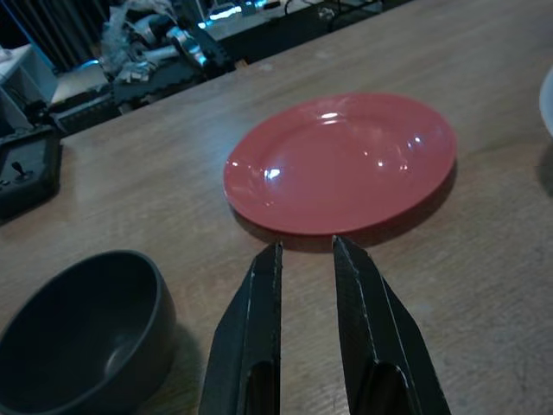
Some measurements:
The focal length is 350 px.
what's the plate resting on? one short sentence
The plate is resting on a wood-grain tabletop.

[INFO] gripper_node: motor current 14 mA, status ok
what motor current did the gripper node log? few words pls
14 mA

What's the distance to the surface at x=200, y=198 from the camera position?
About 14.5 inches

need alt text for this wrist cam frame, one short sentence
A robot gripper points at a shiny red plate on a wooden table, with a dark bowl at lower left.

Let me know the depth of the red plate seen at x=340, y=160.
About 13.8 inches

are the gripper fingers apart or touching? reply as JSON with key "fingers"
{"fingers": "apart"}

